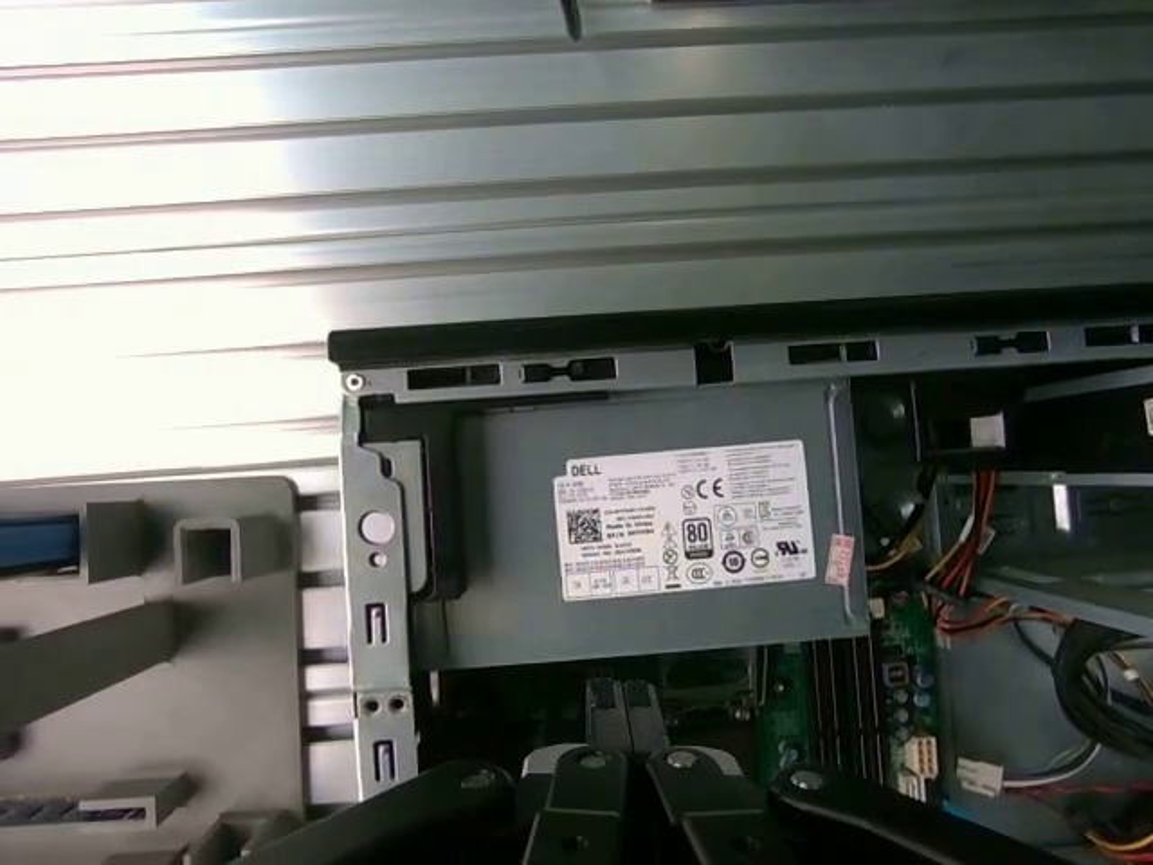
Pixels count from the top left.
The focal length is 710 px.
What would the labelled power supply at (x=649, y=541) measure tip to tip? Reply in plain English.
I'd guess 13.6 centimetres.
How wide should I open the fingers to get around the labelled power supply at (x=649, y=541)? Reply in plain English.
Roughly 8.8 centimetres.
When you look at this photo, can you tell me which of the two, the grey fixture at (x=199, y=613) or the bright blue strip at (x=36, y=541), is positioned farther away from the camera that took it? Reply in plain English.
The grey fixture is further.
